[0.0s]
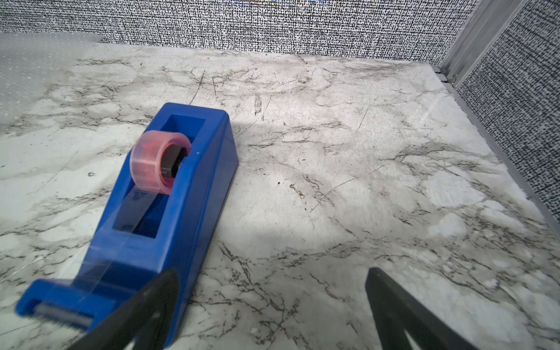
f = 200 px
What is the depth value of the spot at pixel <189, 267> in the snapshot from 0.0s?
0.131 meters

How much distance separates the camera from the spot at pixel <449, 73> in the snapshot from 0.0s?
0.327 meters

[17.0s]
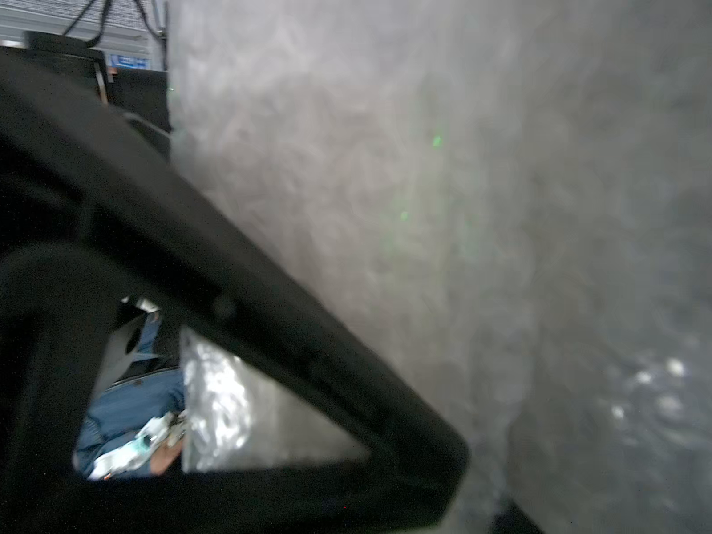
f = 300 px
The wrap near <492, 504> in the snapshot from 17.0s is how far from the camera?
0.065 meters

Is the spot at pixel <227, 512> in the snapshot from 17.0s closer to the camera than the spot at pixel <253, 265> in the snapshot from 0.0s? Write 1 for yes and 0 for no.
1

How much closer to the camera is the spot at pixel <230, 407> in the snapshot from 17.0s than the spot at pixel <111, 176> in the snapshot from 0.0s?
0.137 meters

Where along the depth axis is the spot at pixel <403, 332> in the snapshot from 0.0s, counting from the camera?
0.080 meters

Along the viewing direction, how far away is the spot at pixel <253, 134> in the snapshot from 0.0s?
0.240 meters

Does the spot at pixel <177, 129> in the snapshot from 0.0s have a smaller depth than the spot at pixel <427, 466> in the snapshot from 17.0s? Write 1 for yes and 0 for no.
0

